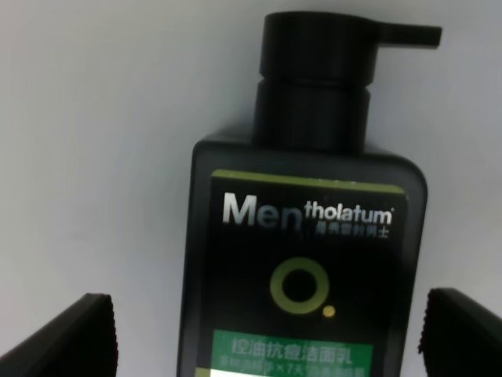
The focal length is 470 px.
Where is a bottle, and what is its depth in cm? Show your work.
Position in the image: (302, 259)
Opposite edges: (190, 189), (424, 210)
Apparent span = √((424 - 190)² + (210 - 189)²) = 235 px
Physical span ≈ 6.1 cm
Depth = focal length · physical span / apparent span = 470 · 6.1 / 235 = 12.2 cm
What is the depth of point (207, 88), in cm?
15.4
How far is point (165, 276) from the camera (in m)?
0.166
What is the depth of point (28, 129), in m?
0.156
